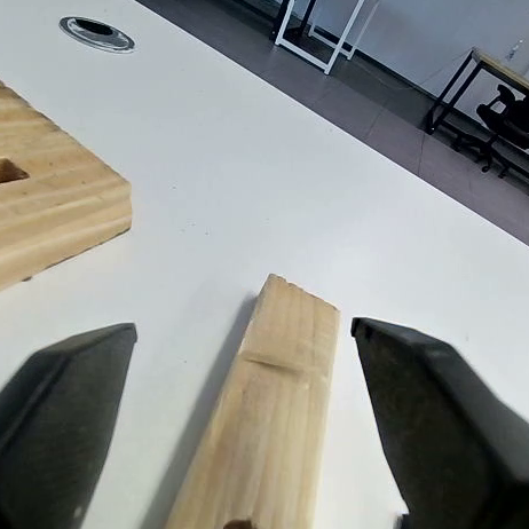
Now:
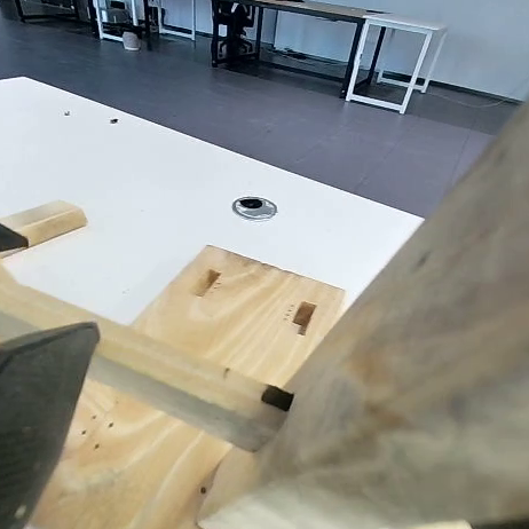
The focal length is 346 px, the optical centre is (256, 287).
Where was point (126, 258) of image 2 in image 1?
out of view
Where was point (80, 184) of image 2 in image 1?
out of view
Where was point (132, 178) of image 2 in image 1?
out of view
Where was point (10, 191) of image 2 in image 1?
out of view
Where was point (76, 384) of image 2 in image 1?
on the gripper
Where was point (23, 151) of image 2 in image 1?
out of view
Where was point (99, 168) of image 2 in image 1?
out of view
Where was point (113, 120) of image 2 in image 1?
out of view
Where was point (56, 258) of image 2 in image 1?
out of view
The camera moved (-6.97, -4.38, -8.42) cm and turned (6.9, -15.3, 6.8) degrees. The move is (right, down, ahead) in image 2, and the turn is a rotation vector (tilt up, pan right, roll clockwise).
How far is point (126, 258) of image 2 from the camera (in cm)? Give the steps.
Match in image 1: out of view, so can't triangulate
Depth by eye ≈ 31.4 cm
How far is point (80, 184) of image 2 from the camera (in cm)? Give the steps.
Match in image 1: out of view, so can't triangulate
Depth by eye ≈ 39.6 cm
